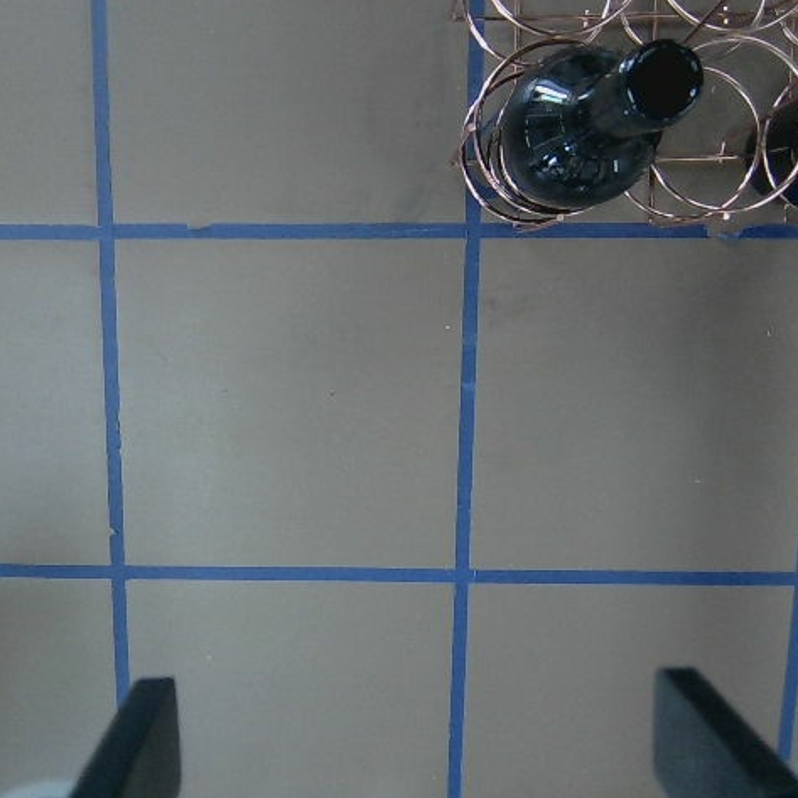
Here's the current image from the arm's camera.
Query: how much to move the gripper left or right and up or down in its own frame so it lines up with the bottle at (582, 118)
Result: right: 8.0cm, up: 15.8cm
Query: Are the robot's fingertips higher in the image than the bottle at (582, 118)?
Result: no
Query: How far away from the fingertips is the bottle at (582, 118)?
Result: 24.4cm
